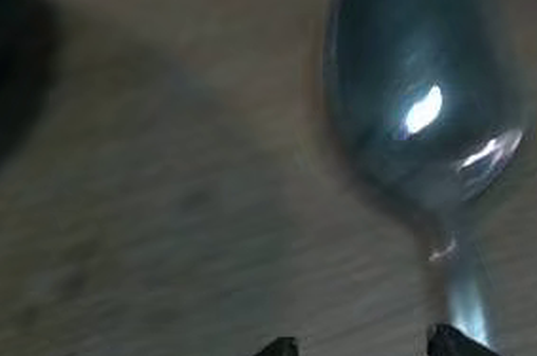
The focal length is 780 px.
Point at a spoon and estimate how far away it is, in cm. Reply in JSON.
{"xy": [429, 120], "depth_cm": 15.8}
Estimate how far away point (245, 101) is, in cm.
16.7
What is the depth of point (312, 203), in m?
0.158
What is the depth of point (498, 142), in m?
0.159
